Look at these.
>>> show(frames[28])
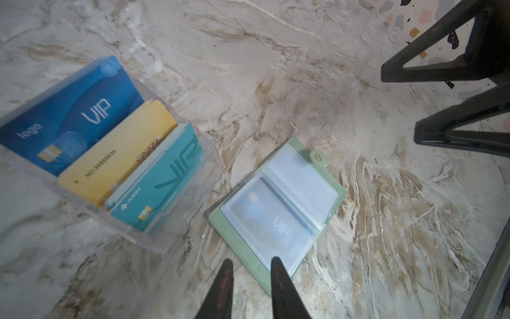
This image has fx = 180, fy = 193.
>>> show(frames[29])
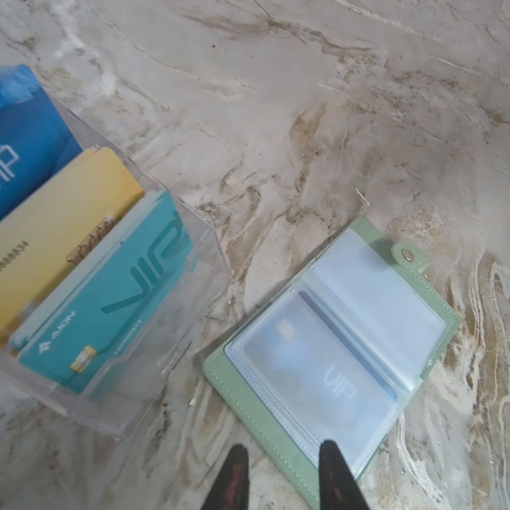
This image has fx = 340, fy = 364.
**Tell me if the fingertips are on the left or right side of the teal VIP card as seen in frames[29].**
right

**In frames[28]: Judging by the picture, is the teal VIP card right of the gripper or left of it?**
left

